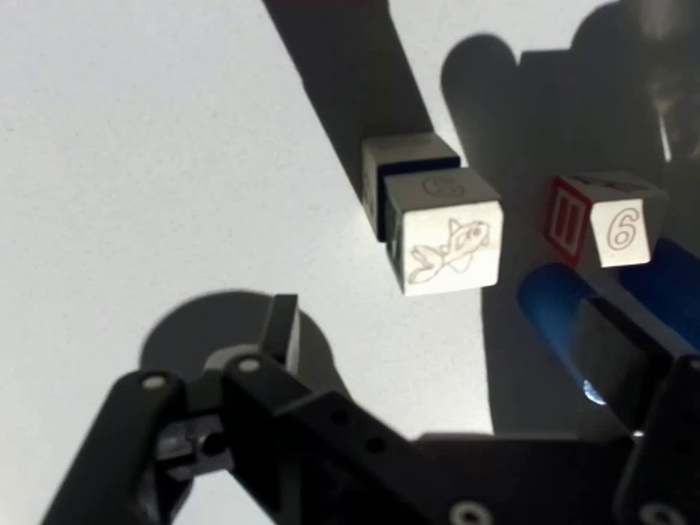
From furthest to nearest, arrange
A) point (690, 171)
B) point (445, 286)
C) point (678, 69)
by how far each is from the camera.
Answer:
point (690, 171)
point (678, 69)
point (445, 286)

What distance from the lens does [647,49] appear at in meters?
0.202

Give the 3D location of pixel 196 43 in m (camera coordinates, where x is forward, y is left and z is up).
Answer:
(0.177, 0.051, 0.073)

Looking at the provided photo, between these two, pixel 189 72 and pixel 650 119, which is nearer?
pixel 189 72

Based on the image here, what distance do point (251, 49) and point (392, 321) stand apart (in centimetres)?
13.1

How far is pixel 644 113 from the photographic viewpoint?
0.214 m

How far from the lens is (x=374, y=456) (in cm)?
8.2

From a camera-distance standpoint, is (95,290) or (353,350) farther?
(353,350)

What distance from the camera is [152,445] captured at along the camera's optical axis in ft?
0.296

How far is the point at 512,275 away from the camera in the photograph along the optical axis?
0.244 m

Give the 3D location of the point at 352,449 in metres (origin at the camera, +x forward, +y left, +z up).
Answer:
(0.084, 0.000, -0.029)

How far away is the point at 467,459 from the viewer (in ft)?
0.296

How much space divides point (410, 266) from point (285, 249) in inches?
2.91

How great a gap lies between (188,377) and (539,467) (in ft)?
0.623

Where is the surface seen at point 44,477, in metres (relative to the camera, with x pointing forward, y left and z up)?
(0.264, 0.154, -0.108)

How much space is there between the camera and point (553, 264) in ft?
0.796

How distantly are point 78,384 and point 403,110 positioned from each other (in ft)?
0.608

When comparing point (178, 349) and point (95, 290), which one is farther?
point (178, 349)

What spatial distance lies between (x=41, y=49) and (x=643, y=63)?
0.213 meters

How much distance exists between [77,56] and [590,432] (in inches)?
12.05

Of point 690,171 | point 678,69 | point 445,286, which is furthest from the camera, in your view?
point 690,171

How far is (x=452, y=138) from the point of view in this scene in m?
0.208

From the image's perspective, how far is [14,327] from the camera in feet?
0.721
